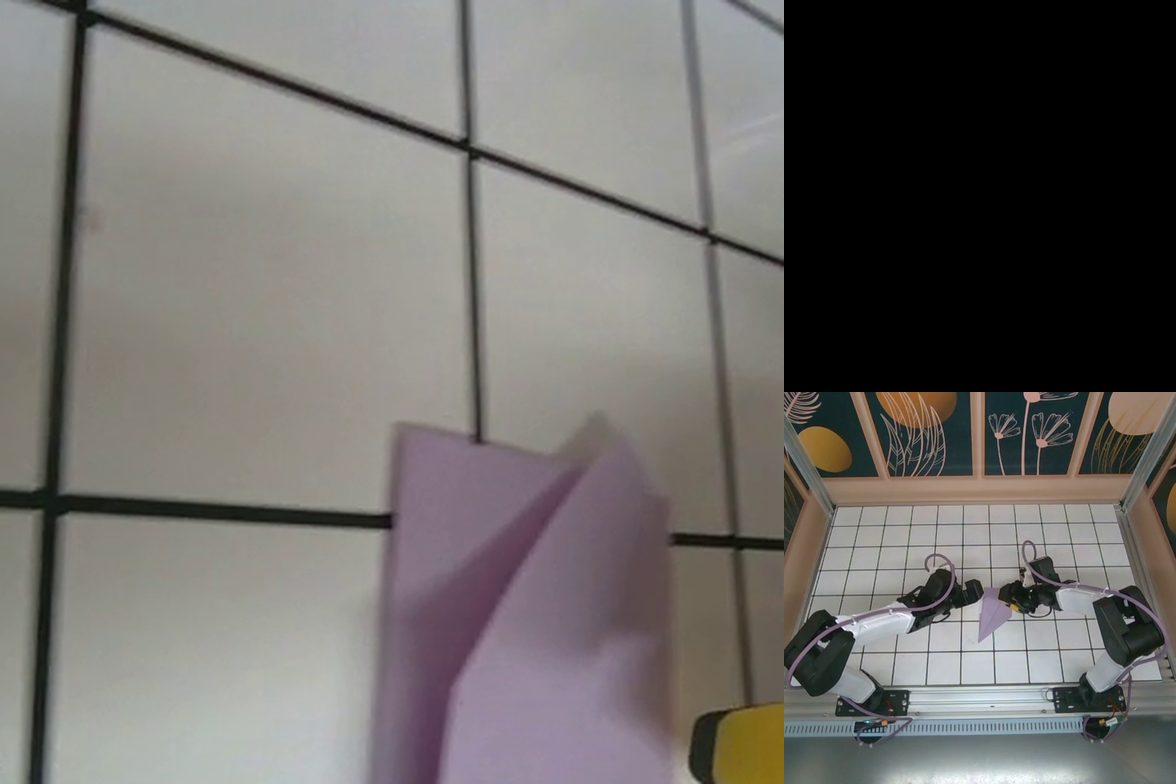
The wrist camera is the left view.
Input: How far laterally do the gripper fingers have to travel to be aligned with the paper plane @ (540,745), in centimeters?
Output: The arm's lateral step to align the jaws with the paper plane @ (540,745) is 3.2 cm to the right.
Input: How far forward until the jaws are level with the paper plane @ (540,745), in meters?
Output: The fingertips would draw even with the paper plane @ (540,745) after a forward move of 0.090 m.
